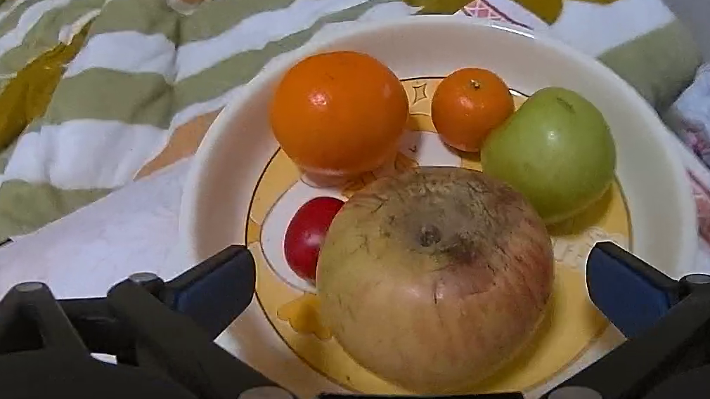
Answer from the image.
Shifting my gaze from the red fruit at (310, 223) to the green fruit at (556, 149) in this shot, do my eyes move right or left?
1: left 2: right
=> 2
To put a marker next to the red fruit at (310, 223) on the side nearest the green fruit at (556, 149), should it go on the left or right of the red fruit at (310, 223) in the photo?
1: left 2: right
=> 2
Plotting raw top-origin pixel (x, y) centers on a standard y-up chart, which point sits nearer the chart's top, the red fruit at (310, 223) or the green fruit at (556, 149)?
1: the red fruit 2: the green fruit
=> 1
